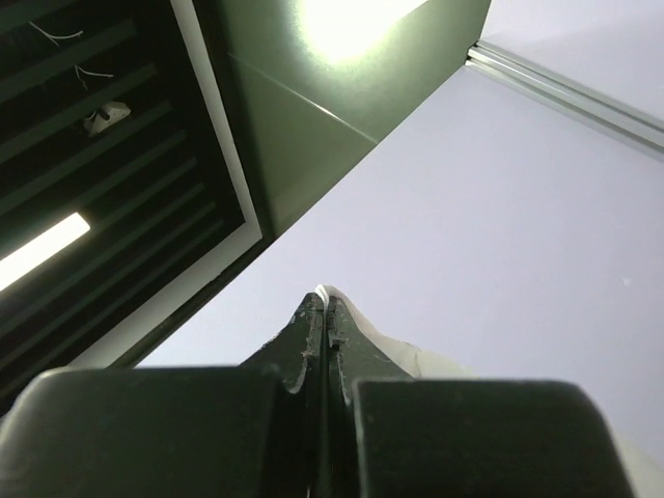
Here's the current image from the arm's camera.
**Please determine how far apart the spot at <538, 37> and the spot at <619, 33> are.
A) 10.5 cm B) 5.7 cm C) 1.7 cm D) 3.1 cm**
A)

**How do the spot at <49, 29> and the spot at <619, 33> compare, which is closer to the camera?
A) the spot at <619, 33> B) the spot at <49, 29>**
A)

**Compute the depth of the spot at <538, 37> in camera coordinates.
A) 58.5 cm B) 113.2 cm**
A)

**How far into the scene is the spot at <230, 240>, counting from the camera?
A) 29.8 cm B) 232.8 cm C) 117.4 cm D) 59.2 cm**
B)

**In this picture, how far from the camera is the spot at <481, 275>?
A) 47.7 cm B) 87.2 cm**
A)

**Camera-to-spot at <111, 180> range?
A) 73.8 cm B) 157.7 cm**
B)

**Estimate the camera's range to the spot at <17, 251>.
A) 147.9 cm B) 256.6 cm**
A)

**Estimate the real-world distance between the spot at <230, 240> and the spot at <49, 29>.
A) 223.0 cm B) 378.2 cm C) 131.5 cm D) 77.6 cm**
C)

